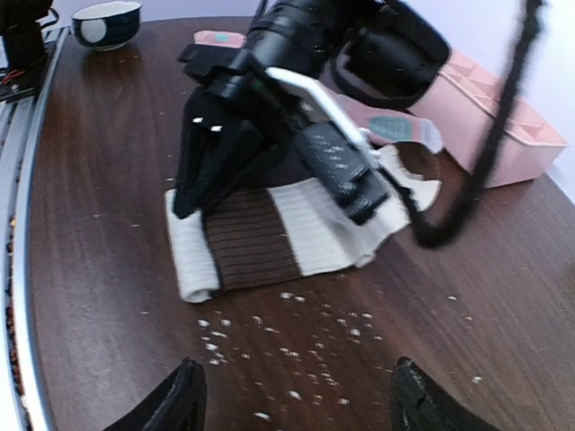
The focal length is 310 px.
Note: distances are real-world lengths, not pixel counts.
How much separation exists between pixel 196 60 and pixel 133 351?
0.556 ft

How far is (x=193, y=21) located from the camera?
0.502 meters

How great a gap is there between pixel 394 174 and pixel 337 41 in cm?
13.5

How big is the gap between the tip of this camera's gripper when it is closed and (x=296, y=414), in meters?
0.071

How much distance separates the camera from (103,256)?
0.172 metres

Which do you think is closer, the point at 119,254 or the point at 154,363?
the point at 154,363

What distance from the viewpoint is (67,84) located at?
0.291 meters

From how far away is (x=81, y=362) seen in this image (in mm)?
127

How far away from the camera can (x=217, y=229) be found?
0.197 m

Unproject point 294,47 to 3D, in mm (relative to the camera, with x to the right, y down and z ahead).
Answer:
(1, -103, 170)

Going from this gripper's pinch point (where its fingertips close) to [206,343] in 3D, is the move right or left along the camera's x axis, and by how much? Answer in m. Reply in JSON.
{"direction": "left", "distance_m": 0.049}

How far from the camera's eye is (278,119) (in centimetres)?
17.7

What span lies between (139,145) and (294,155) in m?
0.140

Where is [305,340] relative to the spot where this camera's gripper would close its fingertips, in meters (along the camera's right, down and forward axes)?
(0.006, 0.020, 0.076)

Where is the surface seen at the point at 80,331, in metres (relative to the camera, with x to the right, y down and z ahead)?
(-0.123, 0.068, 0.138)

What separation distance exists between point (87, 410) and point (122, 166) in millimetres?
185

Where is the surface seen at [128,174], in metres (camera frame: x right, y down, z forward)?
(-0.131, -0.031, 0.221)

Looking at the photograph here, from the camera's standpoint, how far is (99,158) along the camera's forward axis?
0.224 meters

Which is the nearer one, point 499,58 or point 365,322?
point 365,322

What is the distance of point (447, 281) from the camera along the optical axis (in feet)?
0.715

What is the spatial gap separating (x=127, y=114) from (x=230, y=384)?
0.268 m

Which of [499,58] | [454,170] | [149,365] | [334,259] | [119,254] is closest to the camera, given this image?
[149,365]

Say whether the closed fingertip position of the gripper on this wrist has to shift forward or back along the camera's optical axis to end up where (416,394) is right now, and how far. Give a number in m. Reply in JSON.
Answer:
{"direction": "back", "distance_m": 0.026}

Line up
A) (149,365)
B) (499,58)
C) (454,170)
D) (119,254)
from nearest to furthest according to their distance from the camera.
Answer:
1. (149,365)
2. (119,254)
3. (454,170)
4. (499,58)

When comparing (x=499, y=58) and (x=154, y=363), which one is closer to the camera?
(x=154, y=363)

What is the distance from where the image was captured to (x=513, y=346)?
18.7cm

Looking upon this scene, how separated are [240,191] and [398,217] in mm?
133
